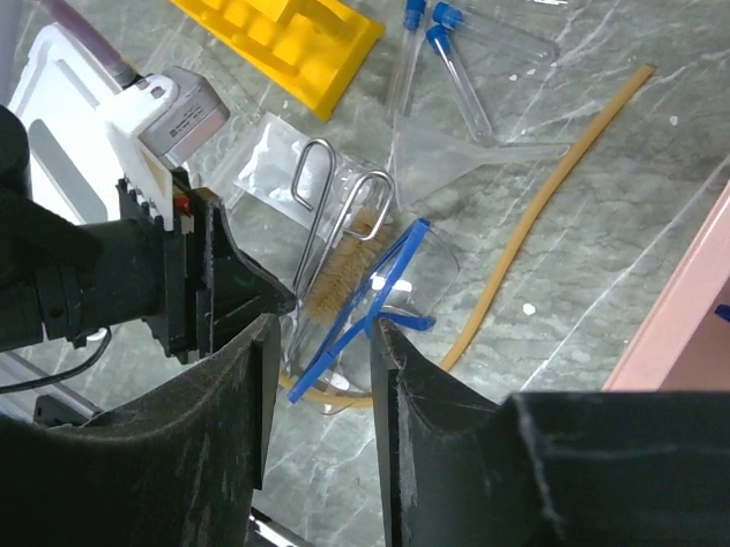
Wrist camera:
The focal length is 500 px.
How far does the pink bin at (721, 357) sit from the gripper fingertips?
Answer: approx. 9.2 in
